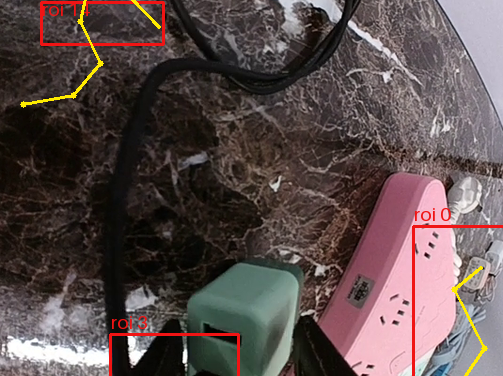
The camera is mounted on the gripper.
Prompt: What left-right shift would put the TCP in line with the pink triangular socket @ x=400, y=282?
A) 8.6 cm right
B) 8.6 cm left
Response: A

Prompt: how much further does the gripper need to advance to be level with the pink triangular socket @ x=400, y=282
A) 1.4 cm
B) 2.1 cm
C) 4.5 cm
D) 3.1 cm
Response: C

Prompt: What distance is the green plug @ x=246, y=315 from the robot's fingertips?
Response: 1.3 cm

